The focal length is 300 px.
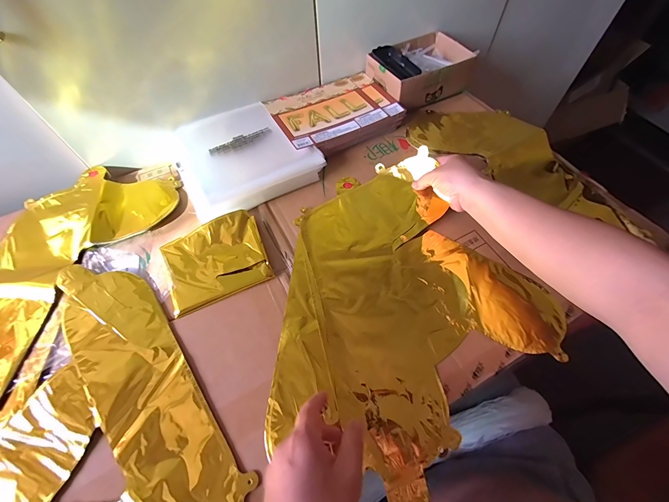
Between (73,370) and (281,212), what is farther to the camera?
(281,212)

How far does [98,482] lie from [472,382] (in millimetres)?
425

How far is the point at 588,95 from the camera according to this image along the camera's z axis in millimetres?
1557

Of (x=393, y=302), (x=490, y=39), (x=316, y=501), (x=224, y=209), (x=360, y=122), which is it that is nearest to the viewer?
(x=316, y=501)

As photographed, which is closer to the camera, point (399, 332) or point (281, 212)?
point (399, 332)

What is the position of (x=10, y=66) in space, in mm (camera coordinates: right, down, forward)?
(-425, -242, 397)

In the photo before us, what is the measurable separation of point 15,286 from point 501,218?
2.195ft

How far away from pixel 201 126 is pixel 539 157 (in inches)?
24.44

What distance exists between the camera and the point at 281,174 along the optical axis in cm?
49.6

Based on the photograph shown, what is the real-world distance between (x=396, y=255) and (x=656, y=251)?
26.4 cm

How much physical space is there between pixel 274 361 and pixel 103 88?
48.5 cm

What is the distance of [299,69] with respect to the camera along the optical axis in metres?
0.602

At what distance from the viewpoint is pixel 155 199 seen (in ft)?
1.685

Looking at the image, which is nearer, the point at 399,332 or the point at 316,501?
the point at 316,501

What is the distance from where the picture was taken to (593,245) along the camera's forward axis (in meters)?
0.310

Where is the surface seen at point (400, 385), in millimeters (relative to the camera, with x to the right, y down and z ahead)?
(79, 162, 365)

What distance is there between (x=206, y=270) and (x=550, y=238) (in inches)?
17.23

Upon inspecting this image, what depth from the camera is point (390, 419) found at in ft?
1.135

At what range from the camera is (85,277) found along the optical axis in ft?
1.407

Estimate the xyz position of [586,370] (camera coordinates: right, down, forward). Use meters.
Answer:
(0.760, 0.362, 0.913)

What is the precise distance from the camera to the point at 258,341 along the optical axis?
1.274 feet

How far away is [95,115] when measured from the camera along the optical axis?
48.0 centimetres

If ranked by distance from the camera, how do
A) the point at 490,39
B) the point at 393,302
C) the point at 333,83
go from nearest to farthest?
the point at 393,302, the point at 333,83, the point at 490,39
